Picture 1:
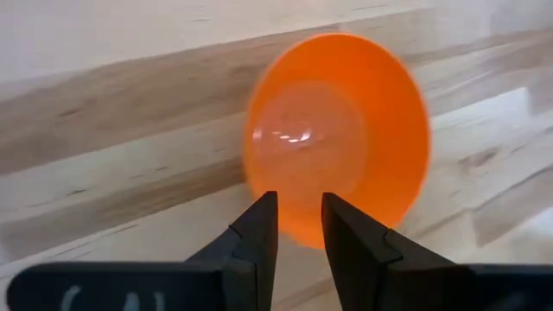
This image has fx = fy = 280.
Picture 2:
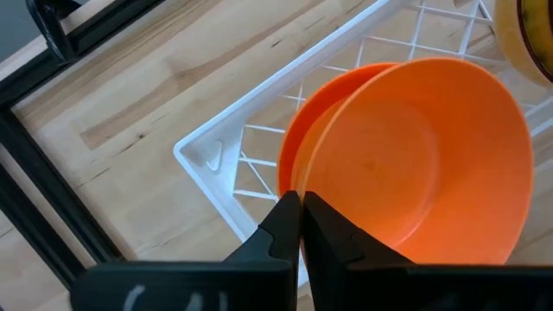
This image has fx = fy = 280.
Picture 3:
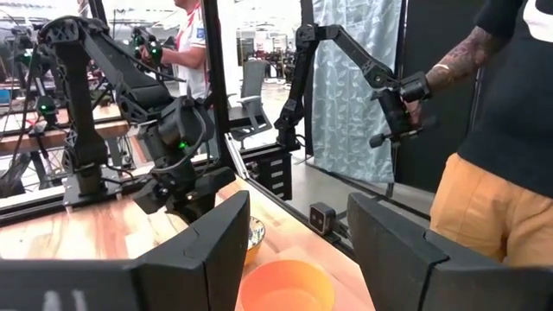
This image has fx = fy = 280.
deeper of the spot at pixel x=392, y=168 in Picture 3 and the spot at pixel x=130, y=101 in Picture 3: The spot at pixel x=392, y=168 in Picture 3.
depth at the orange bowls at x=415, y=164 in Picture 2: 6.1 inches.
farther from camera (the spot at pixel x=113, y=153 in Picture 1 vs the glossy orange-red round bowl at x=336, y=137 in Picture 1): The glossy orange-red round bowl at x=336, y=137 in Picture 1.
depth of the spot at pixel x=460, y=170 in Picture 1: 10.1 inches.
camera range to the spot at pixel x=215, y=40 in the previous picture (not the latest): 12.8 inches.
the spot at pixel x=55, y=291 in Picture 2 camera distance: 14.5 inches.
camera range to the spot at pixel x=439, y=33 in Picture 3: 69.6 inches.
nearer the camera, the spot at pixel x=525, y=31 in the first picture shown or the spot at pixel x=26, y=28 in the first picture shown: The spot at pixel x=26, y=28 in the first picture shown.
